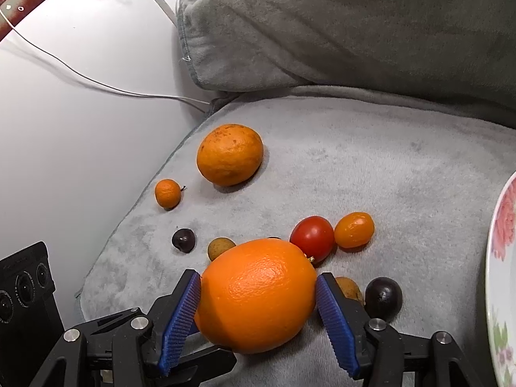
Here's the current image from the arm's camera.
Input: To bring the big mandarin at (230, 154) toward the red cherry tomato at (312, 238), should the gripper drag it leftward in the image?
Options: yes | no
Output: no
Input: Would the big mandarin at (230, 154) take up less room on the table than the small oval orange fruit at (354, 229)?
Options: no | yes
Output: no
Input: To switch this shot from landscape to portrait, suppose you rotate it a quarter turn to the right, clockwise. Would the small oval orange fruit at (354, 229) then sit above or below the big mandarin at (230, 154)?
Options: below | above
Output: below
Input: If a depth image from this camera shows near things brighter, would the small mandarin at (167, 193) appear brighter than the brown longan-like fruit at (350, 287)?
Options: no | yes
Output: no
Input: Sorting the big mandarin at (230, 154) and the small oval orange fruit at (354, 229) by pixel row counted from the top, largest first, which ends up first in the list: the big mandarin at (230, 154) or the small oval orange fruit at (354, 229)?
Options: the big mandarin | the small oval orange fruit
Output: the small oval orange fruit
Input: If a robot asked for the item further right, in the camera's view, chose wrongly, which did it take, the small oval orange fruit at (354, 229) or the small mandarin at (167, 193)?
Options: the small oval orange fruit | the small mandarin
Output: the small mandarin
